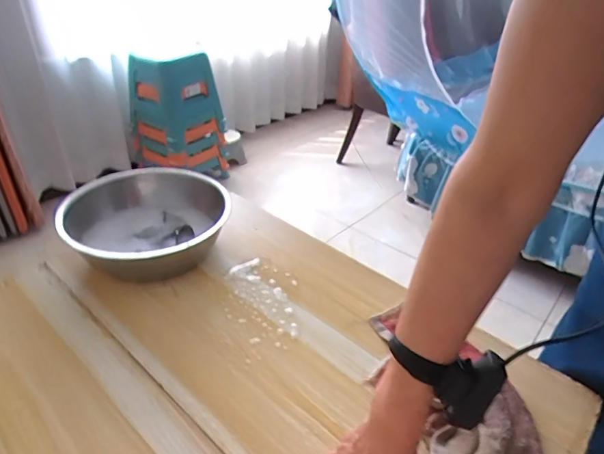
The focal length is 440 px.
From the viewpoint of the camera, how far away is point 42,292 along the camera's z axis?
70.3cm

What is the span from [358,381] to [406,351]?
21.5 centimetres

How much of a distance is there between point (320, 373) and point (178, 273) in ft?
1.06

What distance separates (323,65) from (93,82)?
1358 millimetres

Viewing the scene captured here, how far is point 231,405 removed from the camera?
1.802 feet

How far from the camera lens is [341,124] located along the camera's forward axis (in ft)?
8.54

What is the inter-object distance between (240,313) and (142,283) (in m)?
0.18

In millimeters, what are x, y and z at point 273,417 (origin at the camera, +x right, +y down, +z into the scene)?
(-35, 232, 535)

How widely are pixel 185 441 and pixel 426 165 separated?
4.459 ft

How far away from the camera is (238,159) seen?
2.32m

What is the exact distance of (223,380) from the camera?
1.899 ft

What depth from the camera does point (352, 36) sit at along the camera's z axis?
5.818 ft

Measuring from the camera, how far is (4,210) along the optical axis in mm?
1628

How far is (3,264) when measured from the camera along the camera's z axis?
1578 millimetres

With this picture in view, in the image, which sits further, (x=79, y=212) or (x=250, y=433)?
(x=79, y=212)

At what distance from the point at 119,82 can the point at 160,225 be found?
74.10 inches

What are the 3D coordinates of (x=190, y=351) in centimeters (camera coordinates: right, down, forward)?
(-15.6, 17.4, 61.5)

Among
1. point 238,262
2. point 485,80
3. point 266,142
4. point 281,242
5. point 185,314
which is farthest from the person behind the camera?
point 266,142

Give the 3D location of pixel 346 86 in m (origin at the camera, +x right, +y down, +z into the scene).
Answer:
(0.271, -0.864, 2.697)

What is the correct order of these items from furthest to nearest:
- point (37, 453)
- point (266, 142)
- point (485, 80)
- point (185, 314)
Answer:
point (266, 142) → point (485, 80) → point (185, 314) → point (37, 453)

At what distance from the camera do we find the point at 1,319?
25.29 inches

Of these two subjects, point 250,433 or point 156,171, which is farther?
point 156,171

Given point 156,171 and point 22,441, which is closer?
point 22,441
